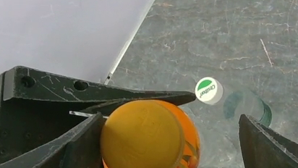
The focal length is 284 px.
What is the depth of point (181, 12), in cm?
72.5
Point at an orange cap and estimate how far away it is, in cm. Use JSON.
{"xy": [142, 138], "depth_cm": 13.4}
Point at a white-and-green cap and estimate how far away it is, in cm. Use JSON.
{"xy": [208, 90], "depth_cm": 34.8}
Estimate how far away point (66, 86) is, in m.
0.19
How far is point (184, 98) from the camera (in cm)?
20.8
